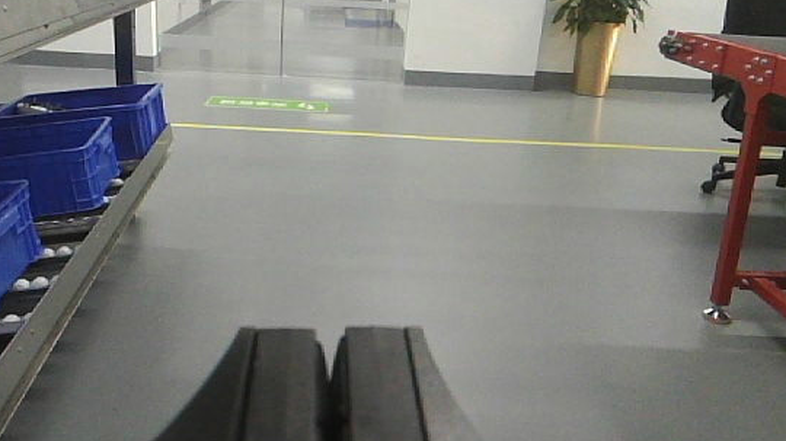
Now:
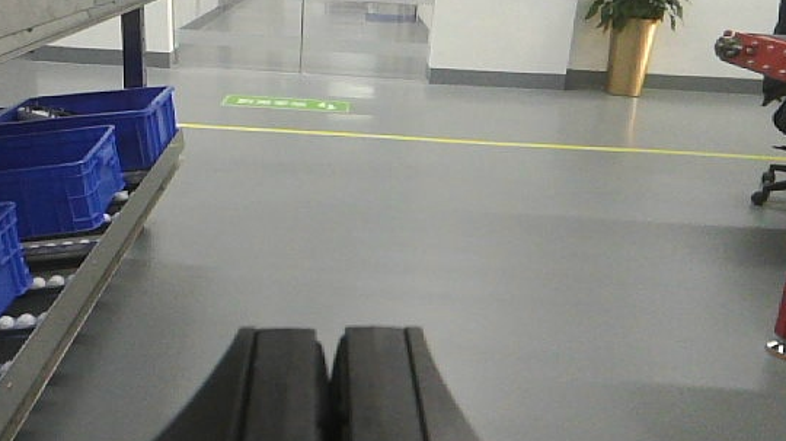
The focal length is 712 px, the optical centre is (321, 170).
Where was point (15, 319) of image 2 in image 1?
[30, 281]
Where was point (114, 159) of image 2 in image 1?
[111, 147]
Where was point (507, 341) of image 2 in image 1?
[471, 311]
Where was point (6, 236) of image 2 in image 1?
[21, 209]
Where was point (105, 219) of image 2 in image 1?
[104, 200]
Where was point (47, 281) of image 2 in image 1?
[56, 251]
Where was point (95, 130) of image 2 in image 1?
[93, 121]
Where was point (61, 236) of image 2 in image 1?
[65, 215]
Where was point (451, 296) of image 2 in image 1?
[422, 274]
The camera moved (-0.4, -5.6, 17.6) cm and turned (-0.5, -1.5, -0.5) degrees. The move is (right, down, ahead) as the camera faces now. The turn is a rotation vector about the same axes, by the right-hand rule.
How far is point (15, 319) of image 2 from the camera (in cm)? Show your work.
In image 1: (30, 281)
Lens distortion: small
With the camera's turn undone = (30, 281) rotated by (0.5, 1.5, 0.5) degrees = (51, 271)
Shift in y = 271 - 319 = -48 px
Pixels from centre = 271 - 170 = 101 px
Depth = (focal length · move down - pixels from centre · move ahead) / shift = (712 · (-5.6) - 101 · 17.6) / (-48) = (-3987.2 - 1777.6) / (-48) = -5764.8 / (-48) = 120.1 cm
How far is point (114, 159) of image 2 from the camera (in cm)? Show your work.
In image 1: (111, 147)
Lens distortion: small
With the camera's turn undone = (111, 147) rotated by (0.5, 1.5, 0.5) degrees = (131, 139)
Shift in y = 139 - 159 = -20 px
Pixels from centre = 139 - 170 = -31 px
Depth = (focal length · move down - pixels from centre · move ahead) / shift = (712 · (-5.6) - (-31) · 17.6) / (-20) = (-3987.2 - (-545.6)) / (-20) = -3441.6 / (-20) = 172.1 cm
